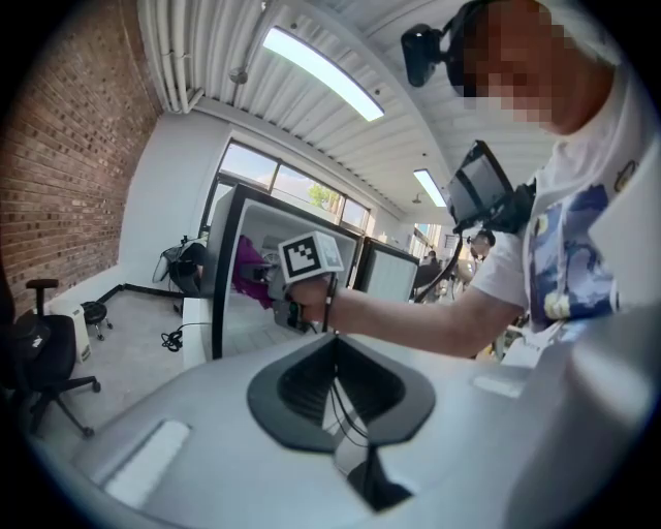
- deeper of the spot at pixel x=381, y=275 and the spot at pixel x=214, y=297: the spot at pixel x=381, y=275
- depth reading for the fridge near x=222, y=273: 23.3 centimeters
- depth order the spot at pixel x=437, y=213 vs the spot at pixel x=273, y=122 - farther: the spot at pixel x=437, y=213
- the spot at pixel x=214, y=297 → the spot at pixel x=273, y=122 length: 260.2 centimeters
- viewer distance to the spot at pixel x=410, y=218: 388.4 centimeters
- the spot at pixel x=363, y=150 depth beyond the spot at pixel x=249, y=289: 179.7 centimeters
